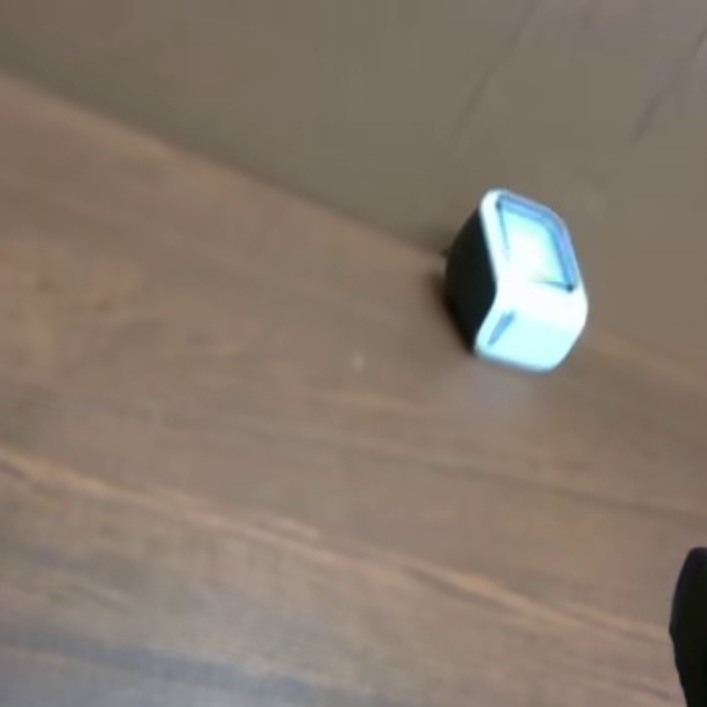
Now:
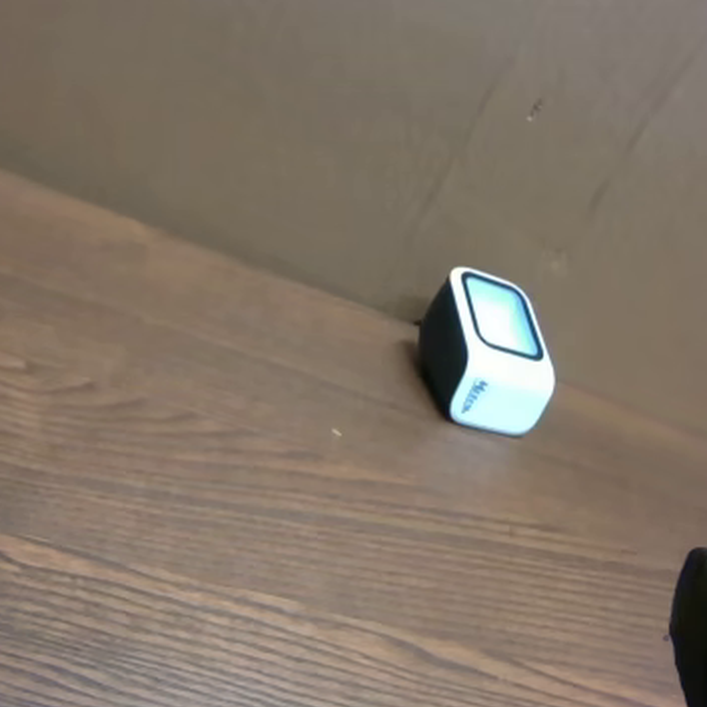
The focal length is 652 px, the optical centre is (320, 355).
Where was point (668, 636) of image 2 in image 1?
on the gripper
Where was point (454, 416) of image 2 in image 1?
[479, 349]
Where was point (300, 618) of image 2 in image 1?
[321, 546]
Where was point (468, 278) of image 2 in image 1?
[502, 202]
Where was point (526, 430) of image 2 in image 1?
[552, 366]
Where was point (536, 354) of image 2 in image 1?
[570, 284]
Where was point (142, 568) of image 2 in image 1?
[160, 491]
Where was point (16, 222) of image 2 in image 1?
[27, 133]
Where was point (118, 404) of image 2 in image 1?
[135, 324]
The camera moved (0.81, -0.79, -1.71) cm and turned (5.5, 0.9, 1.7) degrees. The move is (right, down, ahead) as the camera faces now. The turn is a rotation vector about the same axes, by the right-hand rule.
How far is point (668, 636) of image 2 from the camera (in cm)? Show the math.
Match in image 1: it moves with the camera, so can't triangulate
Depth by eye ≈ 8.7 cm
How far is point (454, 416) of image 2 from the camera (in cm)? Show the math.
Match in image 1: (479, 349)
Lens distortion: small
With the camera's turn undone = (479, 349) rotated by (-5.5, -0.9, -1.7) degrees = (469, 407)
Parallax in x = 469 - 454 = 15 px
Pixels from centre = 469 - 320 = 149 px
Depth = (focal length * move right - pixels from centre * move ahead) / parallax = (652 * 0.81 - 149 * (-1.71)) / 15 = (528.12 - (-254.79)) / 15 = 782.91 / 15 = 52.2 cm
